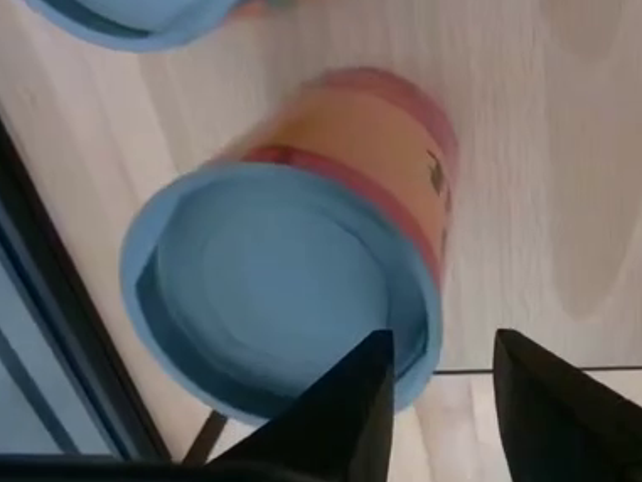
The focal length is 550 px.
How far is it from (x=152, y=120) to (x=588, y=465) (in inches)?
8.53

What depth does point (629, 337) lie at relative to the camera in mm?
173

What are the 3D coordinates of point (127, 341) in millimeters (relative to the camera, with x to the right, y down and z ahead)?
(-101, 53, 303)

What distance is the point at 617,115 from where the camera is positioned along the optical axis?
0.15m

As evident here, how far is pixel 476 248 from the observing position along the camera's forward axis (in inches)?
6.93

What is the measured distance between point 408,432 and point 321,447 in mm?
232

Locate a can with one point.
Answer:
(288, 275)

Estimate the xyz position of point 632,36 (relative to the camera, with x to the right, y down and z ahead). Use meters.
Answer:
(0.083, -0.055, 0.137)

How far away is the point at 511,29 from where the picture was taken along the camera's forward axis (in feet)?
0.48

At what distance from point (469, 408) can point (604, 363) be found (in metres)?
0.09

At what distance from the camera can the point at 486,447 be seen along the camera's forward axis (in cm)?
26.7

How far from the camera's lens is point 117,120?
9.50 inches

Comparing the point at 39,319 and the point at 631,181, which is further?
the point at 39,319

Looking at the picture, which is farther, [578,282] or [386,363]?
[578,282]

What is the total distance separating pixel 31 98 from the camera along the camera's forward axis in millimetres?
249

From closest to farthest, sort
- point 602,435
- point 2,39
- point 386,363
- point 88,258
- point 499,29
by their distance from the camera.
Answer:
point 602,435 < point 386,363 < point 499,29 < point 2,39 < point 88,258

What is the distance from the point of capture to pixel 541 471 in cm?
7.5

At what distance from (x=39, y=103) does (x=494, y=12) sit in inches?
7.72
